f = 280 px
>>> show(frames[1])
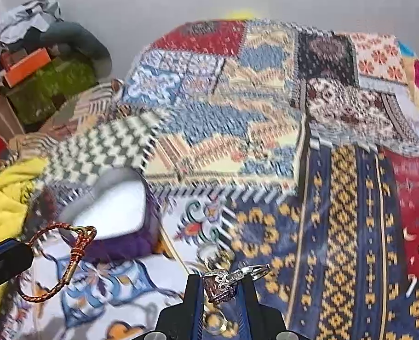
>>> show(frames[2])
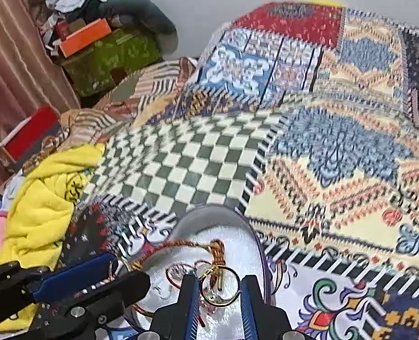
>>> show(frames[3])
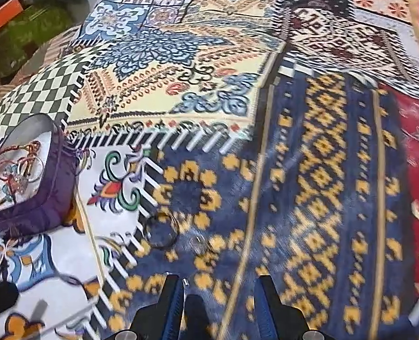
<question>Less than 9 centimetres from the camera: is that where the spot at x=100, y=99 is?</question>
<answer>No</answer>
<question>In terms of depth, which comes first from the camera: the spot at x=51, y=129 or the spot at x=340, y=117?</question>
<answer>The spot at x=340, y=117</answer>
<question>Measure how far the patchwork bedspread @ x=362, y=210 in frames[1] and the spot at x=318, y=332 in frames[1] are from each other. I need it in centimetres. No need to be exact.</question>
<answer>11 centimetres</answer>
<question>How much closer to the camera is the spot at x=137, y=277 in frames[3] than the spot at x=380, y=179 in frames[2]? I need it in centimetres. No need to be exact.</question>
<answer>4 centimetres</answer>
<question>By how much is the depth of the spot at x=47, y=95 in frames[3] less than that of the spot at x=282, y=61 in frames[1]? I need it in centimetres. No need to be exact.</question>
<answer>35 centimetres</answer>
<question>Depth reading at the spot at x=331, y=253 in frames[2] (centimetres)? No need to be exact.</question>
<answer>17 centimetres</answer>
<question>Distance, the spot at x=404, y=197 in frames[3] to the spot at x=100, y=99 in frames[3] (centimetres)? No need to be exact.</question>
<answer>23 centimetres</answer>
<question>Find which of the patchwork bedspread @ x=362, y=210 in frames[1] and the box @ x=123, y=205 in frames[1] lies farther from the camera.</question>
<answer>The box</answer>
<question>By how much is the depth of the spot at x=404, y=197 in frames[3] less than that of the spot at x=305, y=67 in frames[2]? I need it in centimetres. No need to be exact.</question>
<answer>38 centimetres</answer>
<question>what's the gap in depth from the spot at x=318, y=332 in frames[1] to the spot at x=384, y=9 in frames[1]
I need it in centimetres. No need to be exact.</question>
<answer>86 centimetres</answer>
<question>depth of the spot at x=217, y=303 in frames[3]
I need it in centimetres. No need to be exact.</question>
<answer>13 centimetres</answer>
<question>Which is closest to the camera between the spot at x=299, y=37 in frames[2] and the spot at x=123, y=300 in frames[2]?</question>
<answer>The spot at x=123, y=300 in frames[2]</answer>
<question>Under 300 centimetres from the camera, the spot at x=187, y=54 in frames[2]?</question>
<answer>Yes</answer>
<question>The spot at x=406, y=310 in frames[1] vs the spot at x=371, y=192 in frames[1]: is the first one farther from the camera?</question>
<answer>No</answer>
